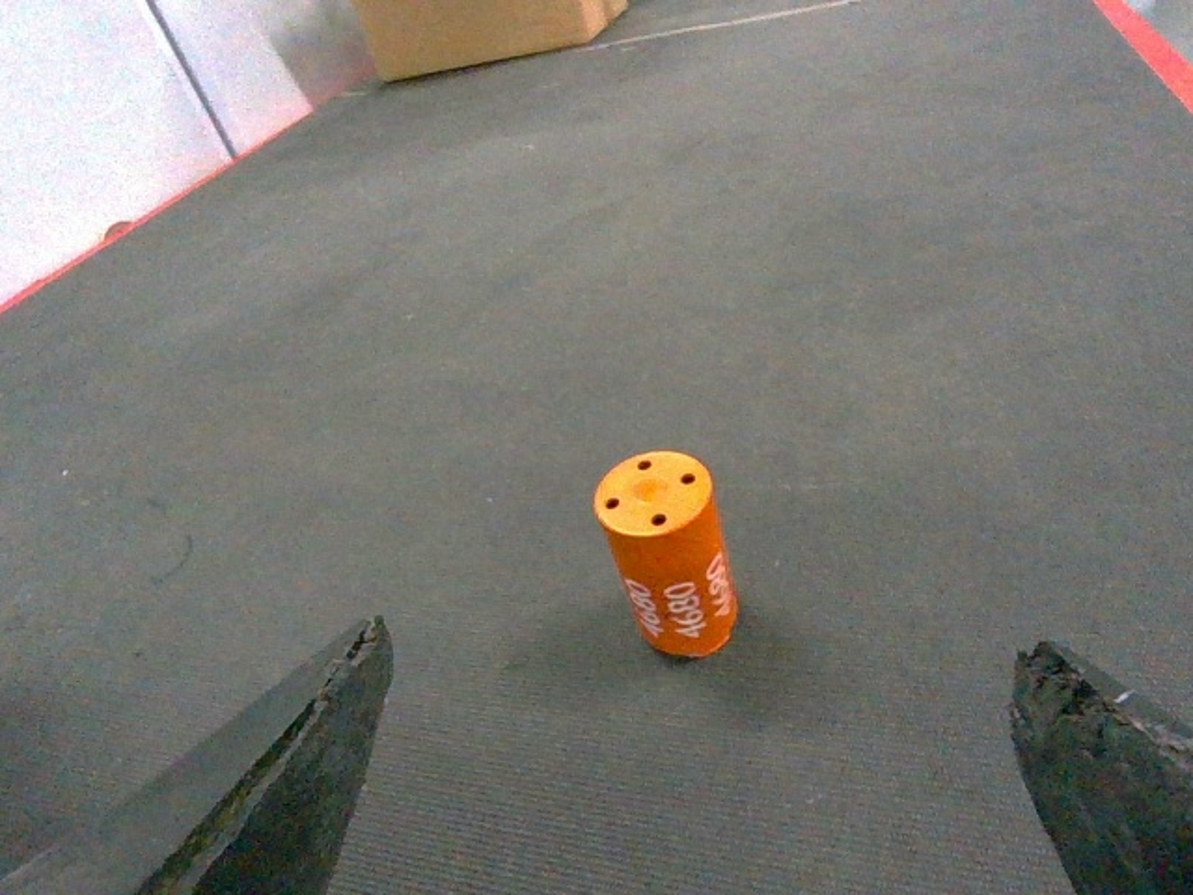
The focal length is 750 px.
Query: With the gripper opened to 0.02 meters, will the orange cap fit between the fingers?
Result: no
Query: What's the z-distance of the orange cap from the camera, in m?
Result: 0.275
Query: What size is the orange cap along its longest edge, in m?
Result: 0.087
